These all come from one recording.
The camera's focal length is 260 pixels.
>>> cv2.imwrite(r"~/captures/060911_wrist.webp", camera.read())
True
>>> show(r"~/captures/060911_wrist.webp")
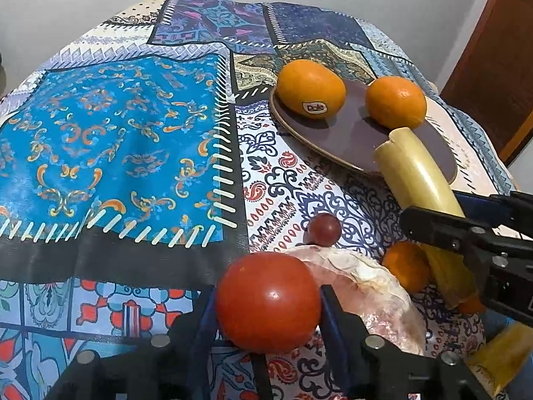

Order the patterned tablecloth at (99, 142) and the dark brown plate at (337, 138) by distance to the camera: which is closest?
The patterned tablecloth
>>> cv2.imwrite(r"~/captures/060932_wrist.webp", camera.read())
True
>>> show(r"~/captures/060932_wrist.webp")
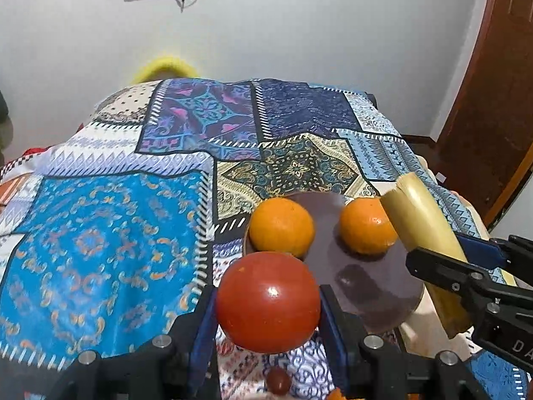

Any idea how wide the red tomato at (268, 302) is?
43mm
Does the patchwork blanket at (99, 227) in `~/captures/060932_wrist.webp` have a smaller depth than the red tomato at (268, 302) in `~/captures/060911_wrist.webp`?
No
